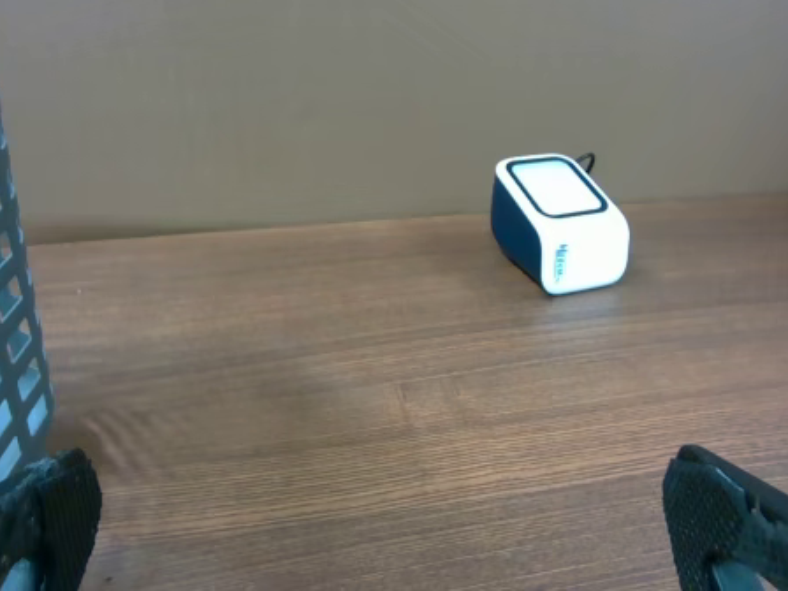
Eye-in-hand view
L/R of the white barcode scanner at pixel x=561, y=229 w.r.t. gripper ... Right.
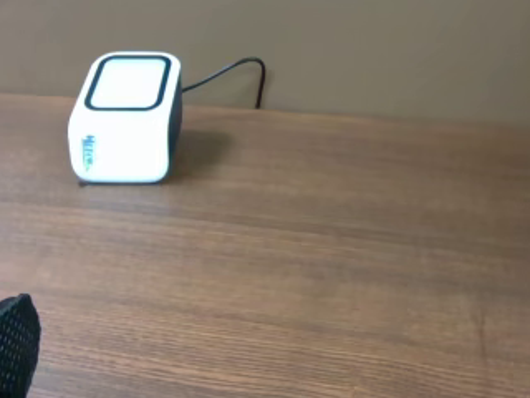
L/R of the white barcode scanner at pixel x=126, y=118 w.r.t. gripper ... Left.
